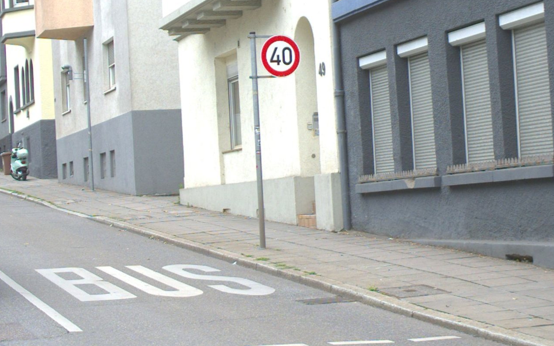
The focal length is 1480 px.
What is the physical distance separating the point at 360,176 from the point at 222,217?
5584mm

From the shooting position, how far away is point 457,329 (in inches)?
508

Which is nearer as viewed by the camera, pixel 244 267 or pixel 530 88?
pixel 530 88

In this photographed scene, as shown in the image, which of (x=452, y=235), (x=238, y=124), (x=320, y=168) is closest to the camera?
(x=452, y=235)

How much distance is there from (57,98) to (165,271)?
34919 mm

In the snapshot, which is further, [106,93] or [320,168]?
[106,93]

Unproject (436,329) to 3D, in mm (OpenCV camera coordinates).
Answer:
(1403, 1365, 13099)

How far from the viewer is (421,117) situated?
20338mm

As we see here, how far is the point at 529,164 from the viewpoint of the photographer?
16.9 metres

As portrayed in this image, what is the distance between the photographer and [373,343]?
12.2 metres

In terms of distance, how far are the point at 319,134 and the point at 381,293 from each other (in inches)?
367

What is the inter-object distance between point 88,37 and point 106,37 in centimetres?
195

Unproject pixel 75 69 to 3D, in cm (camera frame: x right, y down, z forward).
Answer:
(-647, -330, 4751)

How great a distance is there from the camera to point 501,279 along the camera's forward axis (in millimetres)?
15608

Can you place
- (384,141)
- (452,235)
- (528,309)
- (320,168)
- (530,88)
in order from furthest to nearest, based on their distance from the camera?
(320,168) → (384,141) → (452,235) → (530,88) → (528,309)

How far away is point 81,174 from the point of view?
47.9 metres

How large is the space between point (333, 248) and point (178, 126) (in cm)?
1737

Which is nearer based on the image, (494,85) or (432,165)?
(494,85)

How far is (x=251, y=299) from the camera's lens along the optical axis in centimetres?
1559

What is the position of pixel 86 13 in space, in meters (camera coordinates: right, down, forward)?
(-5.33, -4.45, 41.45)

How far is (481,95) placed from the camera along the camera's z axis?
18519 millimetres

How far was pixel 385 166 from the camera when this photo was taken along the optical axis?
2167 cm

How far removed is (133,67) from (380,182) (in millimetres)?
17807
